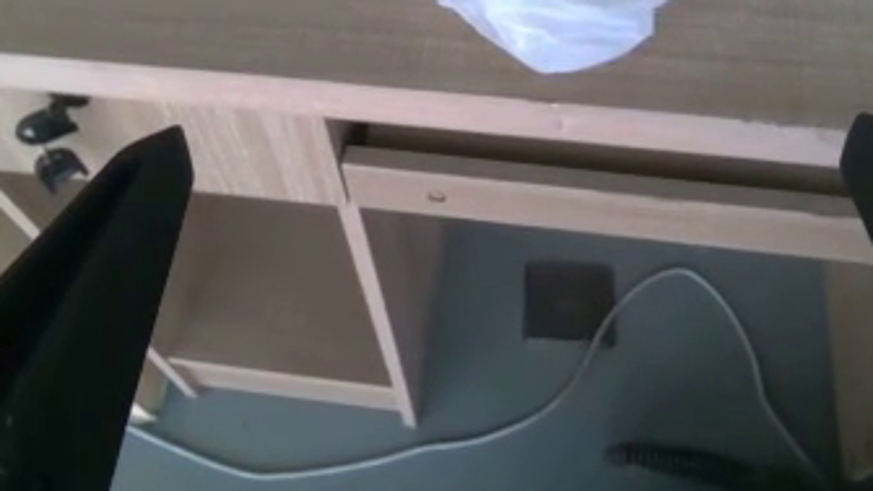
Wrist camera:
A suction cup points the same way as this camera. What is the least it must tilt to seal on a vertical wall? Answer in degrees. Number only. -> 62
